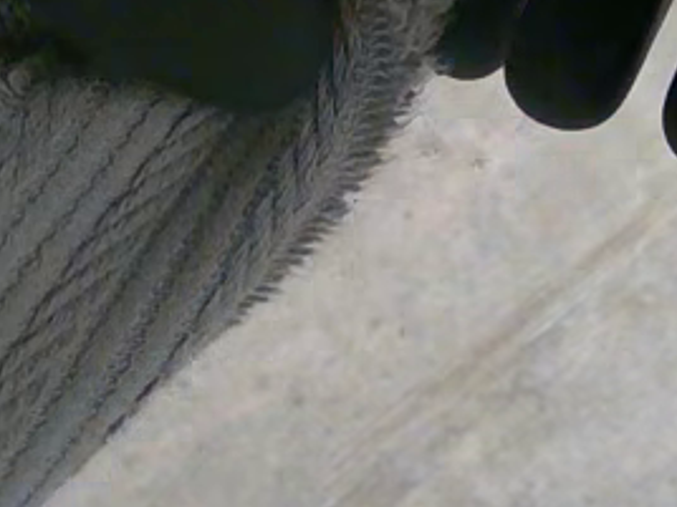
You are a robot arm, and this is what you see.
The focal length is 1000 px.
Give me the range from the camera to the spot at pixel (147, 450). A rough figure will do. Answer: roughly 0.77 m
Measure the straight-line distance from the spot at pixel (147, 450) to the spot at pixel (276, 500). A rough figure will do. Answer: roughly 0.11 m
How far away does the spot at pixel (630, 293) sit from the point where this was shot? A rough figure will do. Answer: roughly 0.78 m
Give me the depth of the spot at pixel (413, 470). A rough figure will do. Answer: roughly 0.74 m
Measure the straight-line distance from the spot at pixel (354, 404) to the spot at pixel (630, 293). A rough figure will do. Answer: roughly 0.23 m
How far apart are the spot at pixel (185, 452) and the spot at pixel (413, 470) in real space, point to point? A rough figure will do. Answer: roughly 0.17 m
